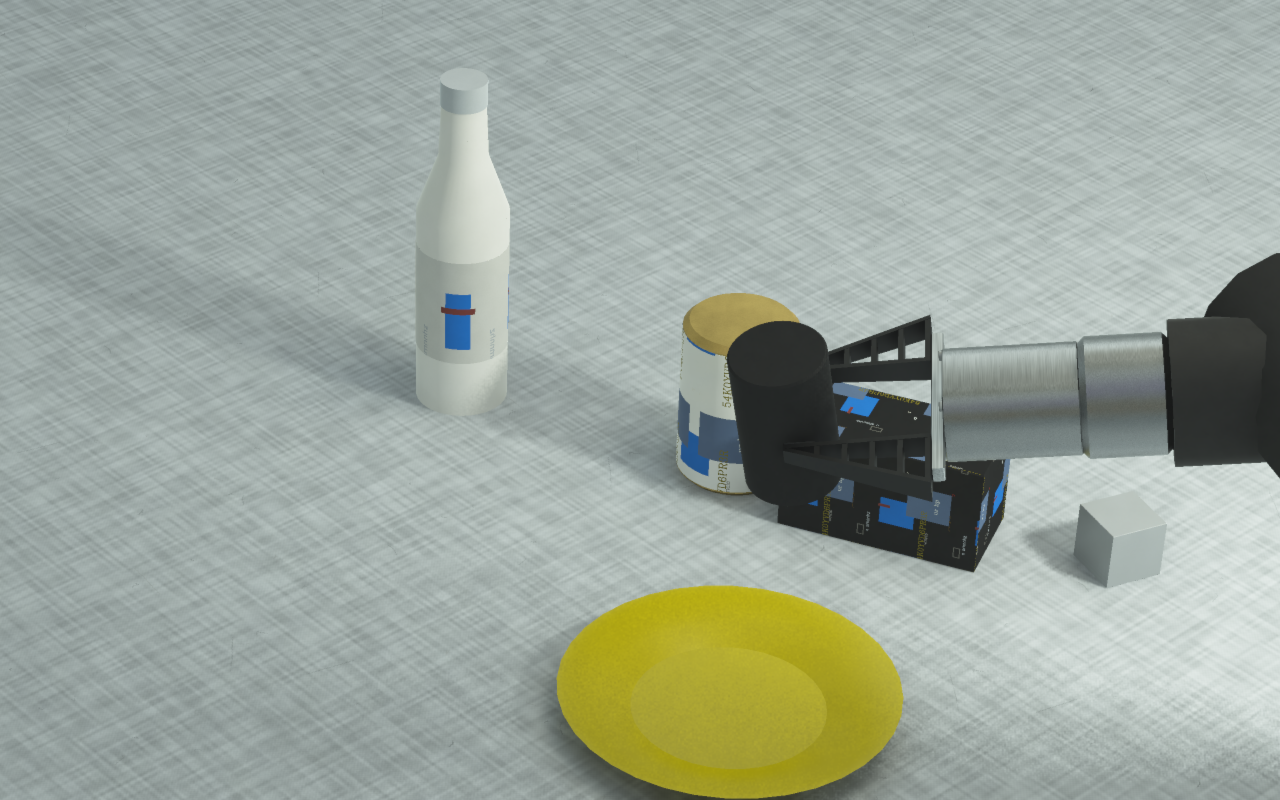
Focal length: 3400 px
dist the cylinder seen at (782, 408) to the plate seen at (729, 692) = 46 cm
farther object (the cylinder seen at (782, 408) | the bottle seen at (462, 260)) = The bottle
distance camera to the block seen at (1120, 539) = 206 cm
